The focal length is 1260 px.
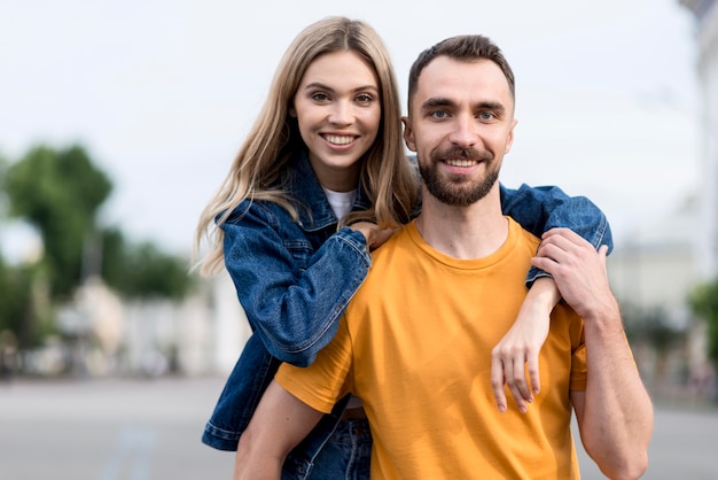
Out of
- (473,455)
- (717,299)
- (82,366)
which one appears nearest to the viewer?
(473,455)

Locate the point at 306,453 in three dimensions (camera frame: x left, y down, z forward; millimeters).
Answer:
(157, 642, 3809)

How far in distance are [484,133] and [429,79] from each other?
224 mm

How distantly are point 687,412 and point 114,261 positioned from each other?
4935 centimetres

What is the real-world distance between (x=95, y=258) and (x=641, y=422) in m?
73.3

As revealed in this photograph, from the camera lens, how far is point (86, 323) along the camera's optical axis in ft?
237

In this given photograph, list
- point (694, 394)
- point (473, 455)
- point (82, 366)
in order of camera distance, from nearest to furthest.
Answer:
point (473, 455), point (694, 394), point (82, 366)

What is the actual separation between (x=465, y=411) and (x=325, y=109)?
1067 millimetres

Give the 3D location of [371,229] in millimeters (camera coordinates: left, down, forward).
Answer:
(-36, -33, 3766)

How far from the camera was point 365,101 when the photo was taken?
12.9 feet

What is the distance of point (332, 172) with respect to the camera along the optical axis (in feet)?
13.3

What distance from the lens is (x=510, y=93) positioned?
3.50 metres

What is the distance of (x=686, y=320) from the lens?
5769 centimetres

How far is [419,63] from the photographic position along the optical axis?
3.56 m

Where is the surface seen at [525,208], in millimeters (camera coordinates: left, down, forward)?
(-519, -98, 3926)

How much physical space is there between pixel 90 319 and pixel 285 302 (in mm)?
71560

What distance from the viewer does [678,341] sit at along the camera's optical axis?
2347 inches

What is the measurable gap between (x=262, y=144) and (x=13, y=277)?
220 ft

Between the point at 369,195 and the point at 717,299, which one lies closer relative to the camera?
the point at 369,195

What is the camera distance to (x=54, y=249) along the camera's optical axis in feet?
236

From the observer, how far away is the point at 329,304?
345 centimetres

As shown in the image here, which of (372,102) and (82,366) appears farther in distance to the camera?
(82,366)

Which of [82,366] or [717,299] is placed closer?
[717,299]
